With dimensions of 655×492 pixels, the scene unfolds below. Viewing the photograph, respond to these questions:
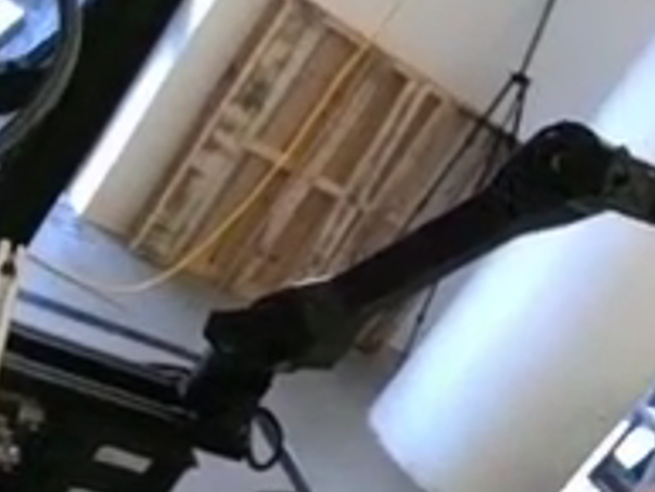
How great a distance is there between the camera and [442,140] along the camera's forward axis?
3.882 meters

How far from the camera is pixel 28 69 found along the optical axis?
695 mm

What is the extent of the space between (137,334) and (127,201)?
665mm

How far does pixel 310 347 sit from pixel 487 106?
2929mm

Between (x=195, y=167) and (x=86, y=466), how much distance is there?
299.4 cm

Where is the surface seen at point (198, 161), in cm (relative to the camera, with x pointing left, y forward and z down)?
(43.5, 379.8, -28.0)

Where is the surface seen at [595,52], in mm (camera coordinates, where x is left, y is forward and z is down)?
(-884, 3663, -629)

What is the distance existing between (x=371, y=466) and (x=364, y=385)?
0.636 m

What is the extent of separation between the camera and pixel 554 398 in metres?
3.467

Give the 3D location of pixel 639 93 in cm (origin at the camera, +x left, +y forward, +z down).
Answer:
(-99.3, 351.7, -47.9)

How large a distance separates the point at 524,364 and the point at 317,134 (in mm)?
1064

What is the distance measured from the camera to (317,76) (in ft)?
12.284

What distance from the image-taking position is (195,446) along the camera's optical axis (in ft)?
2.953

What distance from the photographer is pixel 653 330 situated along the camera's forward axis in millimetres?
3401

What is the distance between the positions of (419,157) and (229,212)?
2.268 ft

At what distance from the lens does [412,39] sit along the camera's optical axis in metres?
3.602

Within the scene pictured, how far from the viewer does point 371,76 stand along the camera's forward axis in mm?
3768

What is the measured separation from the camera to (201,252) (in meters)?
3.924
